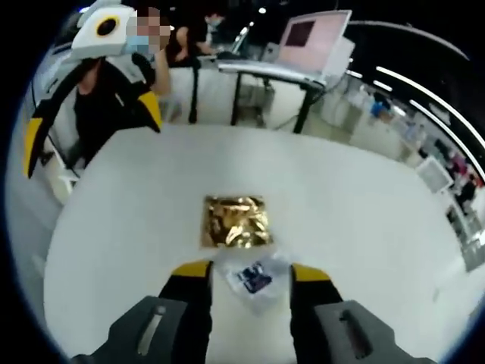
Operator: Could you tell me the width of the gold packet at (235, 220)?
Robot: roughly 0.064 meters
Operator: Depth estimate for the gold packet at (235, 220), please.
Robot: roughly 0.154 meters
